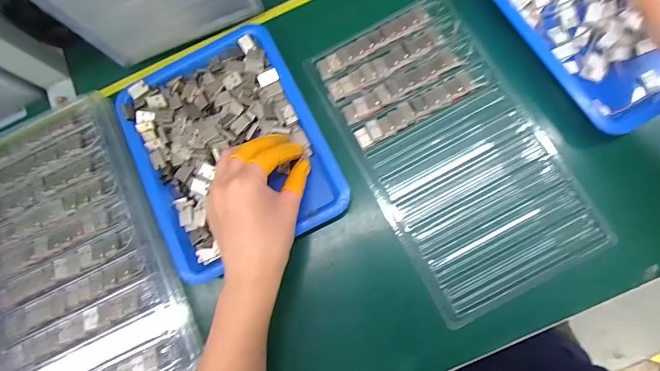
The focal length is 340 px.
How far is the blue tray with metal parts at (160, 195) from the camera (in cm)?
33.3
